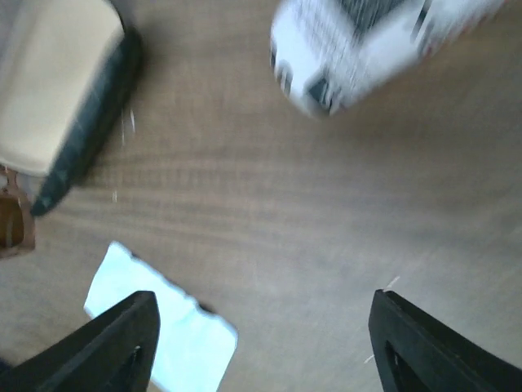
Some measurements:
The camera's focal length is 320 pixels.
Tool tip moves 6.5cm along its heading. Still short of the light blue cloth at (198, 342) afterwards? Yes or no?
yes
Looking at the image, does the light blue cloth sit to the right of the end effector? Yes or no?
no
